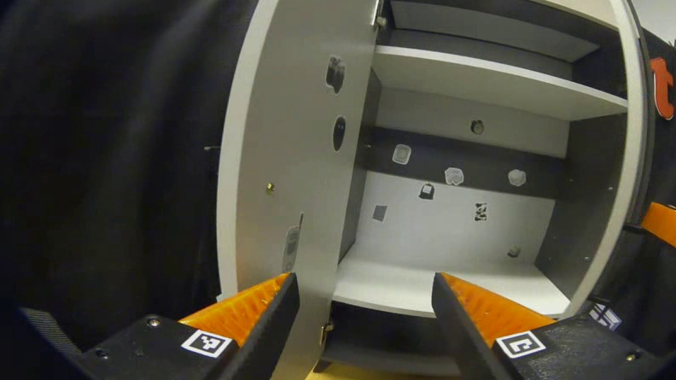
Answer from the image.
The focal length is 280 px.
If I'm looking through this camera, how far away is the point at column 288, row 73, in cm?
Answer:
15.5
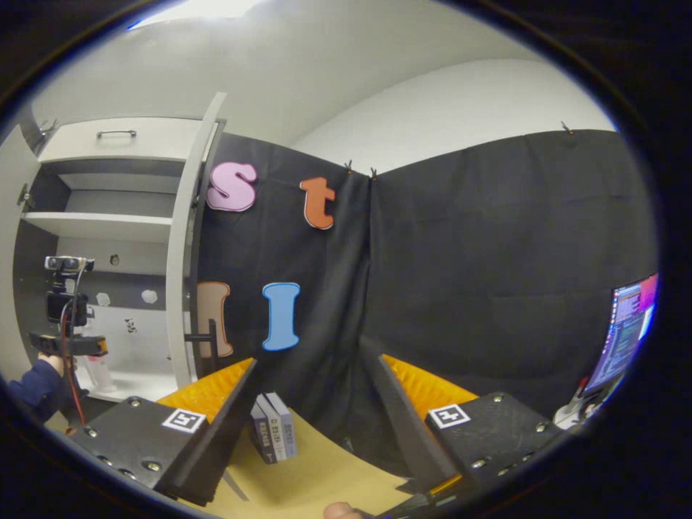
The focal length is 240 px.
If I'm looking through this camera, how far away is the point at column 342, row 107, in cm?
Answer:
157.0
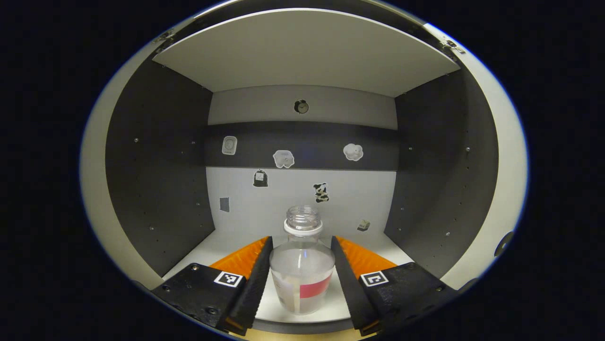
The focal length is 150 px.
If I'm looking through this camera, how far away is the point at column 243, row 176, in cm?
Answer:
32.6
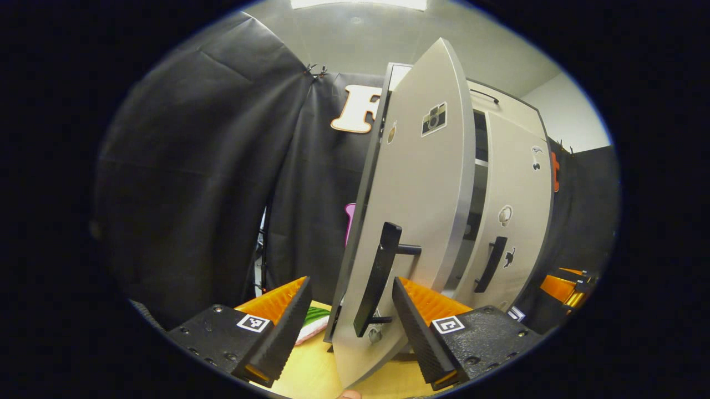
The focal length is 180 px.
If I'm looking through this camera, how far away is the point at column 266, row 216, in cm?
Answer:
66.4
